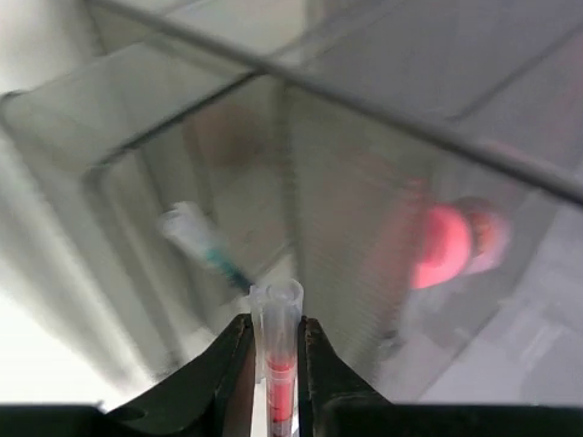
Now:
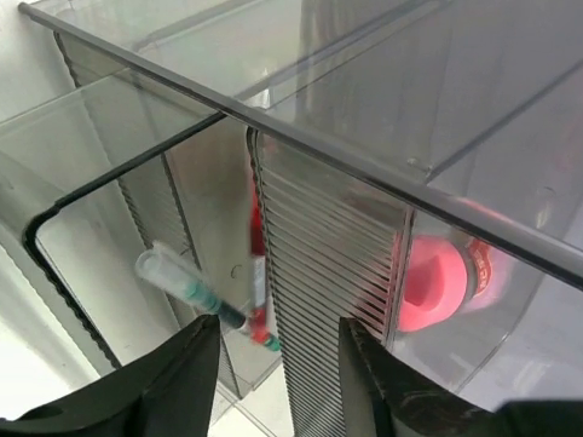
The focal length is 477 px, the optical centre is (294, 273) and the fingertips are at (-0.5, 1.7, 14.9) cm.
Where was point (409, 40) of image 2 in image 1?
[417, 7]
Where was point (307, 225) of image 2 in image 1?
[332, 180]
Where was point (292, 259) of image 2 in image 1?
[316, 213]
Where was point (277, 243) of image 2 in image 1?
[303, 197]
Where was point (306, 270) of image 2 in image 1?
[329, 223]
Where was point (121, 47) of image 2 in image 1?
[151, 12]
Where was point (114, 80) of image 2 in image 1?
[143, 45]
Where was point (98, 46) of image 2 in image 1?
[128, 12]
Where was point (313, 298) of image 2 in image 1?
[335, 251]
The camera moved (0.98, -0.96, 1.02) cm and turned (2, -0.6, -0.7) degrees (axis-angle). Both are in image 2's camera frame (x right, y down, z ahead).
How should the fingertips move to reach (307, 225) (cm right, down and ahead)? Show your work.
In image 1: (332, 180)
Lens distortion: small
Without the rotation = (332, 180) rotated by (-2, 0.6, 0.7) degrees = (338, 198)
Shift in x = 338 − 307 = 31 px
Pixels from centre = 338 − 294 = 44 px
Depth = (focal length × move right − pixels from centre × move ahead) ÷ shift = (477 × 0.98 − 44 × 1.02) ÷ 31 = (467.46 − 44.88) ÷ 31 = 422.58 ÷ 31 = 13.6 cm
Right of the camera = (x − centre x) × depth ÷ focal length = (307 − 294) × 13.6 ÷ 477 = 0.4 cm
Down from the camera = (y − centre y) × depth ÷ focal length = (225 − 273) × 13.6 ÷ 477 = -1.4 cm
Offset = (right, down, depth) − fingertips = (0.4, -1.4, 13.6) − (-0.5, 1.7, 14.9) = (0.9, -3.1, -1.3) cm
Between the fingers? no
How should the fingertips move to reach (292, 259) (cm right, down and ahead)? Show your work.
In image 1: (316, 213)
Lens distortion: small
Without the rotation = (316, 213) rotated by (-2, 0.6, 0.7) degrees = (322, 230)
Shift in x = 322 − 292 = 30 px
Pixels from centre = 322 − 294 = 28 px
Depth = (focal length × move right − pixels from centre × move ahead) ÷ shift = (477 × 0.98 − 28 × 1.02) ÷ 30 = (467.46 − 28.56) ÷ 30 = 438.9 ÷ 30 = 14.6 cm
Right of the camera = (x − centre x) × depth ÷ focal length = (292 − 294) × 14.6 ÷ 477 = -0.1 cm
Down from the camera = (y − centre y) × depth ÷ focal length = (259 − 273) × 14.6 ÷ 477 = -0.4 cm
Offset = (right, down, depth) − fingertips = (-0.1, -0.4, 14.6) − (-0.5, 1.7, 14.9) = (0.4, -2.1, -0.3) cm
Between the fingers? maybe
